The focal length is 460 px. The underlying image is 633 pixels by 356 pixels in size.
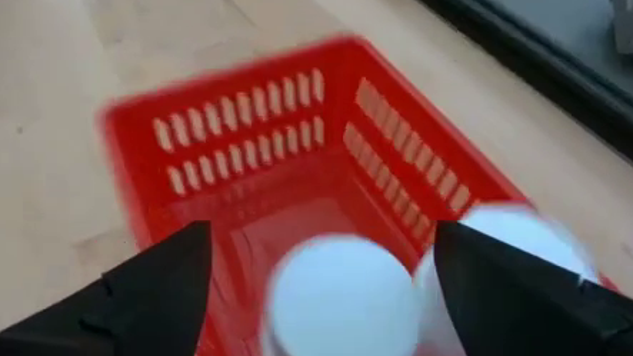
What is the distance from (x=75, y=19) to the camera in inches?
11.25

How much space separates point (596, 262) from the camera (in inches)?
8.04

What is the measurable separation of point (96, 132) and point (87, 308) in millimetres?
189

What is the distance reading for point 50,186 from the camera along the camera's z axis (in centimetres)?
20.4

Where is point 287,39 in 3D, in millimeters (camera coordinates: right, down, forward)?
(-18, -87, 286)

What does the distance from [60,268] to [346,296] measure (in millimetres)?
130

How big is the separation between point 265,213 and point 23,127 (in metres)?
0.138

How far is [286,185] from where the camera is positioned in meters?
0.212

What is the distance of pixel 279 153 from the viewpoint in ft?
0.693

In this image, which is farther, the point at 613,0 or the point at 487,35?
the point at 613,0

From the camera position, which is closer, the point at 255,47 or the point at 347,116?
the point at 347,116

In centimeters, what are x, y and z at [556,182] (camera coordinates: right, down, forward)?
(11.4, 0.2, 23.0)

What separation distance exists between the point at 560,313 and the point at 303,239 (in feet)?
0.439

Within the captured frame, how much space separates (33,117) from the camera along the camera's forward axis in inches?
9.08

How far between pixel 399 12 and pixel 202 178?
0.635 ft

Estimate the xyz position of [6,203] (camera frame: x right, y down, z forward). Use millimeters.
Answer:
(-141, 12, 197)

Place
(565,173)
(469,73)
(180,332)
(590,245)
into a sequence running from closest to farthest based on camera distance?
(180,332), (590,245), (565,173), (469,73)

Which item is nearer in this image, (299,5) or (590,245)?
(590,245)

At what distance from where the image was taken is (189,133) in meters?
0.181

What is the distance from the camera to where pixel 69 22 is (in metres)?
0.283

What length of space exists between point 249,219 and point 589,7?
2.210 meters

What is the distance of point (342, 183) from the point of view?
21.5cm

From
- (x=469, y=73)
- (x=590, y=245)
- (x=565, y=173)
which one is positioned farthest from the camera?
(x=469, y=73)
